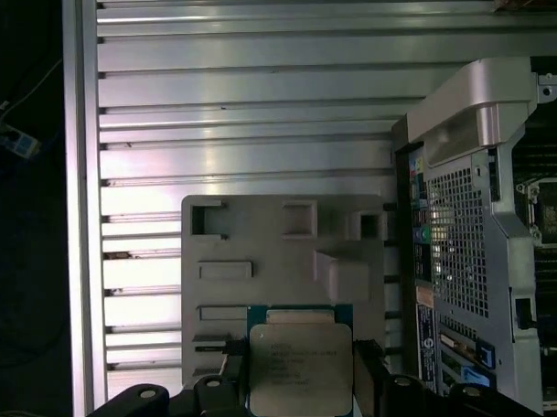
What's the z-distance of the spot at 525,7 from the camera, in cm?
Maybe 41.5 cm.
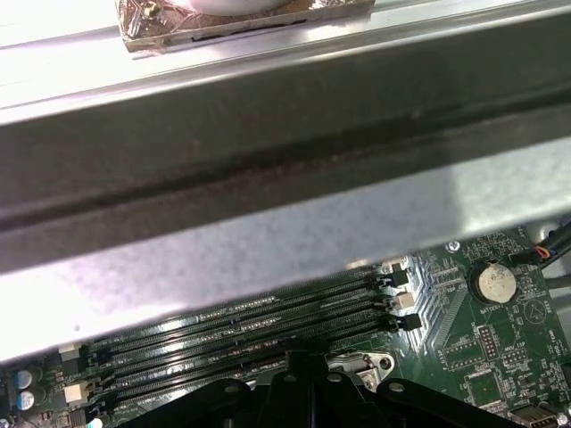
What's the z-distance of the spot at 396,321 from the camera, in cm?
Maybe 16.6 cm.
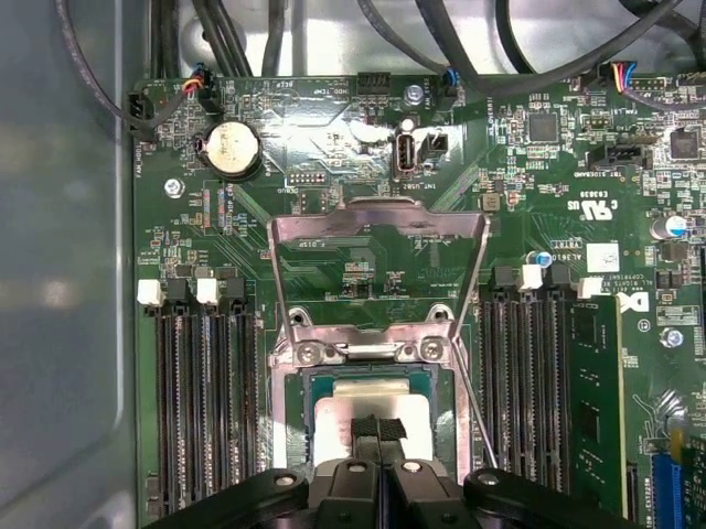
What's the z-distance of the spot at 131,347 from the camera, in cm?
Maybe 16.6 cm.
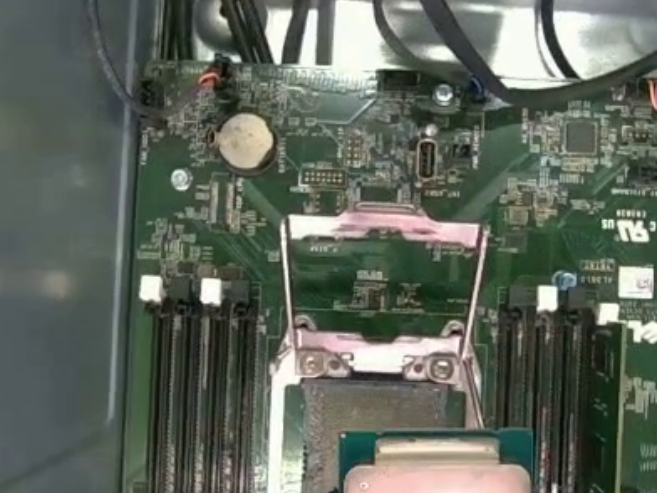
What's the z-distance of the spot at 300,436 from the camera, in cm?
Maybe 24.2 cm.
